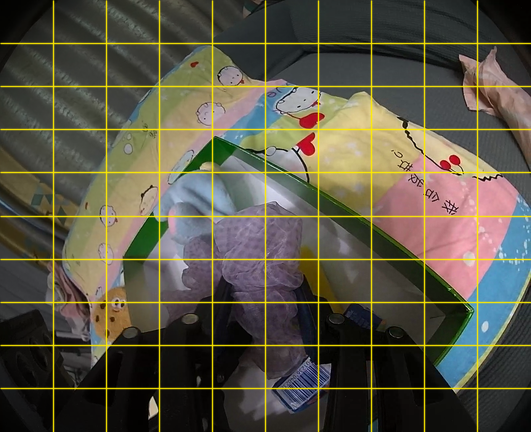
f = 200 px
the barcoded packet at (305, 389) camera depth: 7.9 centimeters
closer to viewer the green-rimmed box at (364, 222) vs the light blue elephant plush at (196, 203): the green-rimmed box
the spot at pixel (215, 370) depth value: 7.9 centimeters
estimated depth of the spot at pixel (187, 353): 5.5 centimeters
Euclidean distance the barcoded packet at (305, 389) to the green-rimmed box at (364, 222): 8.9 centimeters
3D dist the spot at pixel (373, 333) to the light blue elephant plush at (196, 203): 15.5 centimeters
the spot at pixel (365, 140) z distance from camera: 20.0 centimeters
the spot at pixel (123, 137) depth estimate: 46.4 centimeters
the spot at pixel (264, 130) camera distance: 31.2 centimeters
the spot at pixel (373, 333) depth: 7.0 centimeters
